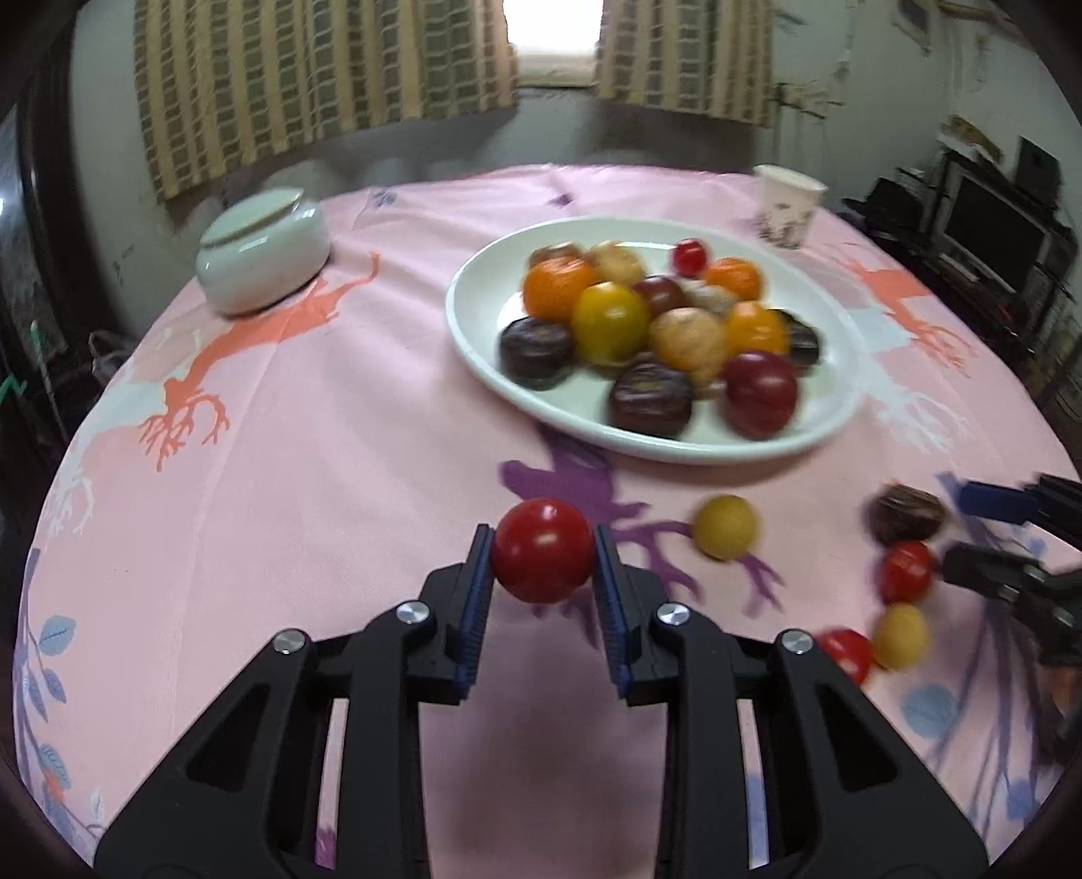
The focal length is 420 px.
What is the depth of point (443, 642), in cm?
7.5
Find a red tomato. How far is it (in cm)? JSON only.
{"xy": [543, 552], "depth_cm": 10.1}
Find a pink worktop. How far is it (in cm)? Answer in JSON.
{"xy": [325, 406], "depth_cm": 20.8}
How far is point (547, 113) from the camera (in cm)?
76.4
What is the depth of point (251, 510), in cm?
16.3
